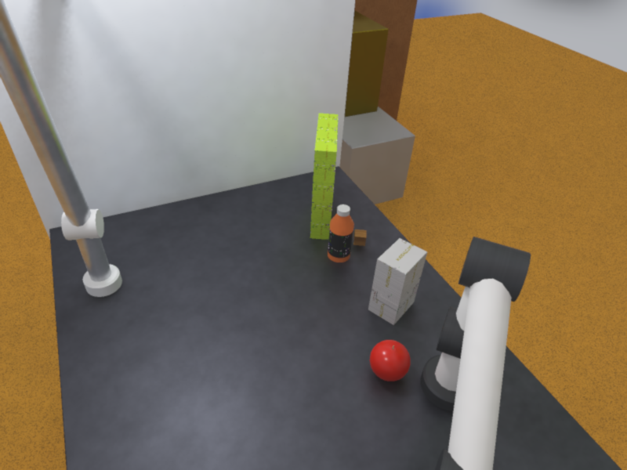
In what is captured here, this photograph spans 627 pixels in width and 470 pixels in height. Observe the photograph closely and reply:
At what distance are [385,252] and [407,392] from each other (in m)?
0.28

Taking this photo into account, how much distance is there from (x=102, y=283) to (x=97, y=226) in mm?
152

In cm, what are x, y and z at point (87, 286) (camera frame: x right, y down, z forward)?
(-49.5, 11.2, 102.4)

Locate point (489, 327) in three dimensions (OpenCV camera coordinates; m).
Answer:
(0.259, 0.135, 0.688)

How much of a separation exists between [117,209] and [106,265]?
0.991ft

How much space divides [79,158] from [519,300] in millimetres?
2005

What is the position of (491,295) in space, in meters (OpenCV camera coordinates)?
(0.266, 0.091, 0.702)

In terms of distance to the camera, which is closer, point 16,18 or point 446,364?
point 446,364

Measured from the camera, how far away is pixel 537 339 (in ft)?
6.89

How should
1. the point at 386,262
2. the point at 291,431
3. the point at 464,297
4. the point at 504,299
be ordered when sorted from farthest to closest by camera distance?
the point at 386,262
the point at 291,431
the point at 464,297
the point at 504,299

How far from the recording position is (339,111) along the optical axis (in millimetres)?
1400

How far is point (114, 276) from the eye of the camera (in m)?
1.05

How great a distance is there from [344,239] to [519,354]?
1.33 meters

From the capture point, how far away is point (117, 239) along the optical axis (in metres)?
1.19

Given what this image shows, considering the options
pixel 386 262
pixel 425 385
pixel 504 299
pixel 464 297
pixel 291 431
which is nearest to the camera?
pixel 504 299

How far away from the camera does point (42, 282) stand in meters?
2.23

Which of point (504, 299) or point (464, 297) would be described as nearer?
point (504, 299)

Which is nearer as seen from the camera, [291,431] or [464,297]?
[464,297]

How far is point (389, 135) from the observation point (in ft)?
8.56

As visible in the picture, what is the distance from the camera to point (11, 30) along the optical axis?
65.0 cm

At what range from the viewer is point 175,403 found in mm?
855

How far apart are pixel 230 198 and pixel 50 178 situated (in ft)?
1.84

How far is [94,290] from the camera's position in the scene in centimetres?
102.4
